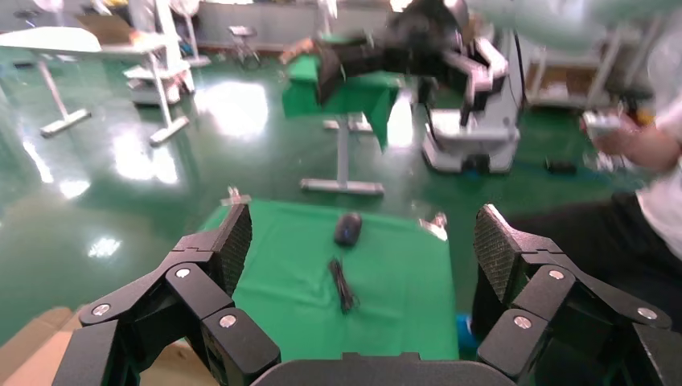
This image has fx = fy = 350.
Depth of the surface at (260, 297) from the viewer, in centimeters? 66.7 centimeters.
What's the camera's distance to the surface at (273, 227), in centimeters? 82.9 centimeters.
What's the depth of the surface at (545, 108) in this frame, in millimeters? 3372 millimeters.
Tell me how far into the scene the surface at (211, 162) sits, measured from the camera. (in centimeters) 232.5 centimeters.
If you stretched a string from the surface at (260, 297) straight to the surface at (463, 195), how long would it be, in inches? 67.1 inches.
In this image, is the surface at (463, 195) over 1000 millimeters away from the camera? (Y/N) Y.
